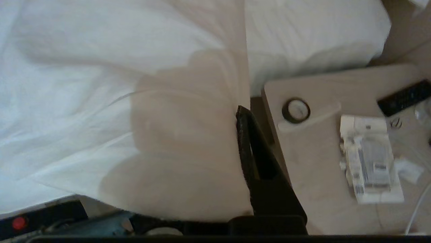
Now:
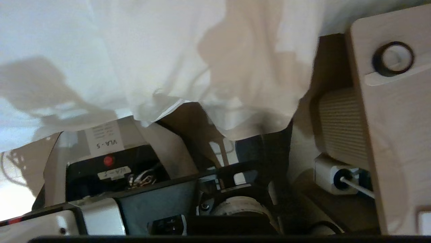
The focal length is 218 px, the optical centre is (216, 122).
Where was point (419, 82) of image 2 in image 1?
[317, 130]
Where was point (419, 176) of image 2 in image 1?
[331, 209]
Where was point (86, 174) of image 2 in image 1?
out of view
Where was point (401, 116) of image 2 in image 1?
[309, 156]
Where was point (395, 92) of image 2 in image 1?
[301, 137]
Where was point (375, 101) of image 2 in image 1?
[288, 144]
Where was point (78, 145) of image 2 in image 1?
out of view
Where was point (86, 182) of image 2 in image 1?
out of view
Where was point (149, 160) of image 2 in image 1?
[75, 218]
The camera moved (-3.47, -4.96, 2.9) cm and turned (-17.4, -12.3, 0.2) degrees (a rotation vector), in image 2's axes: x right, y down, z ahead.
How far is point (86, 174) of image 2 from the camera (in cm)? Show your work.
Match in image 1: out of view, so can't triangulate
Depth ≈ 66.0 cm
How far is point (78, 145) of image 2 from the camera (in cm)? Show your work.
Match in image 1: out of view, so can't triangulate
Depth ≈ 65.6 cm
